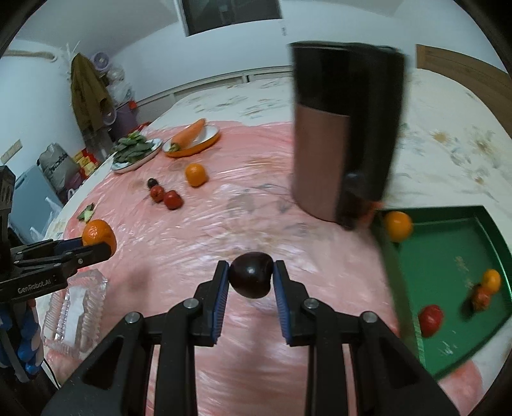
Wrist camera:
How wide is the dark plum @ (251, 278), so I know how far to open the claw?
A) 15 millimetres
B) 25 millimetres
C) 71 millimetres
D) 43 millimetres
B)
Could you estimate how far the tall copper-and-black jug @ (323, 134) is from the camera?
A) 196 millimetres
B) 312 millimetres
A)
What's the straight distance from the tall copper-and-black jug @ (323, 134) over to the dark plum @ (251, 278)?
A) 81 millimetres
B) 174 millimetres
B)
